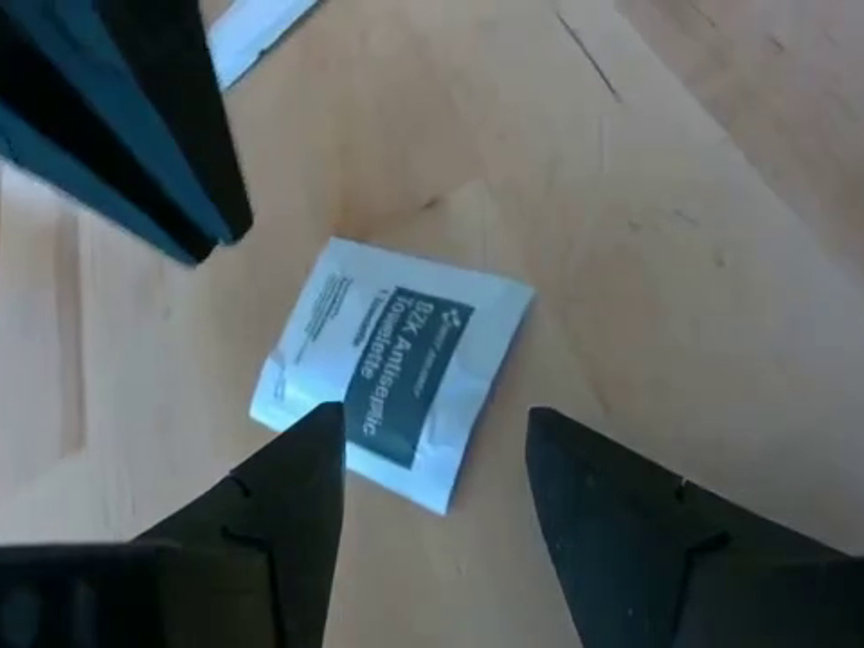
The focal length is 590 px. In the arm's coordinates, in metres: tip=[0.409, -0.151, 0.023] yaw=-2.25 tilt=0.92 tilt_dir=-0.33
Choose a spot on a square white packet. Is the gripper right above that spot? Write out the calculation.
Square white packet: at (402, 326)
Where the gripper would land: (455, 442)
Offset right in the image: about -0.009 m
Offset up in the image: about 0.026 m
Image right, in the arm's axes = (cos(yaw), sin(yaw)) = (cos(-2.25), sin(-2.25)) = (-0.628, -0.778)
Image up, in the arm's axes = (-sin(yaw), cos(yaw)) = (0.778, -0.628)
Move = offset right * image right + offset up * image up = -0.009 * (-0.628, -0.778) + 0.026 * (0.778, -0.628) = (0.026, -0.009) m
New position = tip + move = (0.409, -0.151) + (0.026, -0.009) = (0.435, -0.160) m
Length of the move = sqrt(0.026^2 + (-0.009)^2) = 0.028 m
Lined up (within 0.02 m)? 0.028 >= 0.02, so no
